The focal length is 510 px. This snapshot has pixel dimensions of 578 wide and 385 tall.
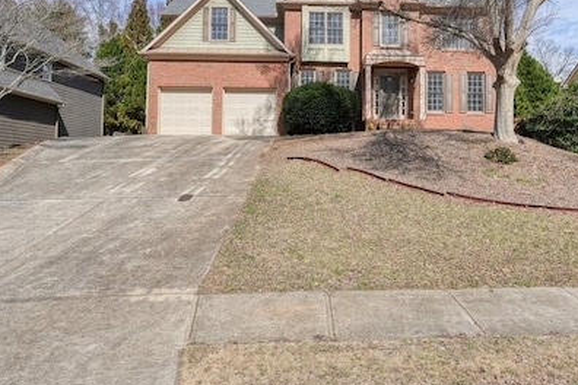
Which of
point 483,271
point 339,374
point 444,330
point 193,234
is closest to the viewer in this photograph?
point 339,374

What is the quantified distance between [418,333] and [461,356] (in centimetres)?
56

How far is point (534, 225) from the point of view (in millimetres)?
8246

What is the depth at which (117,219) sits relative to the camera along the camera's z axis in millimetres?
9156

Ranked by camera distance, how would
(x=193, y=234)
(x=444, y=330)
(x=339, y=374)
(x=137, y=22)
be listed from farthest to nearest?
(x=137, y=22)
(x=193, y=234)
(x=444, y=330)
(x=339, y=374)

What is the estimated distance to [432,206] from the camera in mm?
9232

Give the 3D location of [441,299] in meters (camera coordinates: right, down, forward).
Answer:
(1.67, 1.17, 5.56)

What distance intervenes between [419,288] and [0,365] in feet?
13.8

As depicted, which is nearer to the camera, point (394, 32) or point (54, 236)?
point (54, 236)

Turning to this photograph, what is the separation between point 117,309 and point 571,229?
271 inches

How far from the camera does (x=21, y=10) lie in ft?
46.7

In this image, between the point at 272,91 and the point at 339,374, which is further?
the point at 272,91

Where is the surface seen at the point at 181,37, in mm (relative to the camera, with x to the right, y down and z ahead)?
(-4633, -6758, 21737)

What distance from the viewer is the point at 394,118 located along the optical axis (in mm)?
21710

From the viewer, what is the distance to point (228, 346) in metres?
4.51

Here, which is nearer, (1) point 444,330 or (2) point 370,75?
(1) point 444,330

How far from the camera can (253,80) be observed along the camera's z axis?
21.5 meters

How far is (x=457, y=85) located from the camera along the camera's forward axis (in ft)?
74.6

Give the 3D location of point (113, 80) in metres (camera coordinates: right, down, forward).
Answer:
(-10.80, -6.93, 31.33)

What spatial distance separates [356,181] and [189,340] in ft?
21.9

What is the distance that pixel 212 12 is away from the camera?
21.7 metres

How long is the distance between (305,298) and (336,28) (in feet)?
61.8

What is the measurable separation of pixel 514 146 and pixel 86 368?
1128 cm
